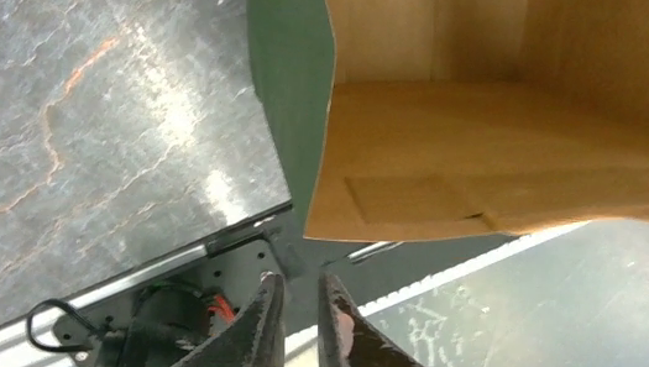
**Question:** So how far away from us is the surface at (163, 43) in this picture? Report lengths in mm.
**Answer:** roughly 388 mm

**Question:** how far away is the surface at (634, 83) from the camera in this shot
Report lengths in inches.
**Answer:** roughly 10.4 in

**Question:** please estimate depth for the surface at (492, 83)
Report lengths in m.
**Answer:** roughly 0.404 m

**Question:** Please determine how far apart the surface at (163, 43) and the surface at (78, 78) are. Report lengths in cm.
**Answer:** roughly 6.7 cm

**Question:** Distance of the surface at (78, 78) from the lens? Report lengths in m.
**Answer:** roughly 0.385 m

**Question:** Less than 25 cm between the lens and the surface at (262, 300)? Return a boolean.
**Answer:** true

